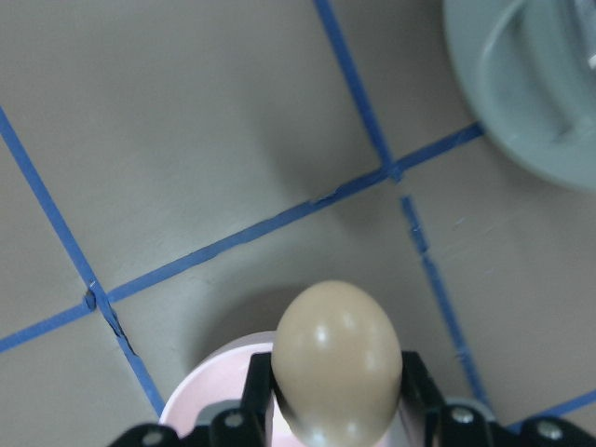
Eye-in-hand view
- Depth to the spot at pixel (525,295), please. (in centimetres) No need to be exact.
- 34 centimetres
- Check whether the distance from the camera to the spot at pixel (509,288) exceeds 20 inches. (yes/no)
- No
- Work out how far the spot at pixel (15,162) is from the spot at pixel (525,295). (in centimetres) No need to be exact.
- 40 centimetres
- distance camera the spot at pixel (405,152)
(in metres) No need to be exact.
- 0.32 metres
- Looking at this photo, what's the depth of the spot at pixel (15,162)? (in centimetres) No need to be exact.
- 31 centimetres
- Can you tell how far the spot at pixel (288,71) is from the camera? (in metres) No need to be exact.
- 0.31 metres
